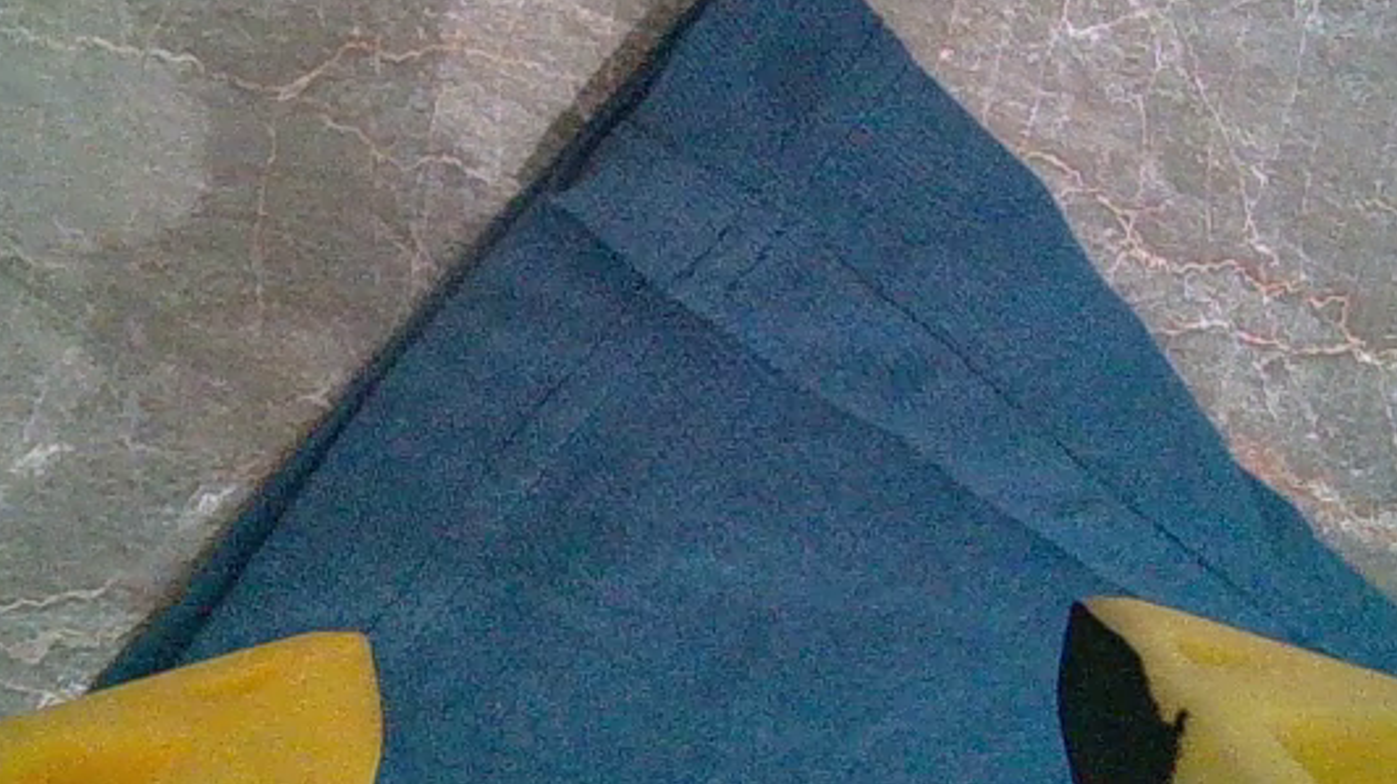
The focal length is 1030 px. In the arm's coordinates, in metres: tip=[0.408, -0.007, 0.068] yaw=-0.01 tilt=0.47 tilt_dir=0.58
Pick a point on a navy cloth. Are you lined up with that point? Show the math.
Navy cloth: pixel (711, 520)
Where the gripper would land: (570, 460)
Offset right in the image ~ 0.020 m
Offset up in the image ~ -0.013 m
Image right, in the arm's axes = (cos(yaw), sin(yaw)) = (cos(-0.01), sin(-0.01)) = (1.000, -0.010)
Image up, in the arm's axes = (-sin(yaw), cos(yaw)) = (0.010, 1.000)
Move = offset right * image right + offset up * image up = 0.020 * (1.000, -0.010) + (-0.013) * (0.010, 1.000) = (0.020, -0.013) m
Goal = tip + move = (0.408, -0.007) + (0.020, -0.013) = (0.428, -0.020) m
Length of the move = sqrt(0.020**2 + (-0.013)**2) = 0.024 m
Lined up (within 0.02 m)? 0.024 >= 0.02, so no
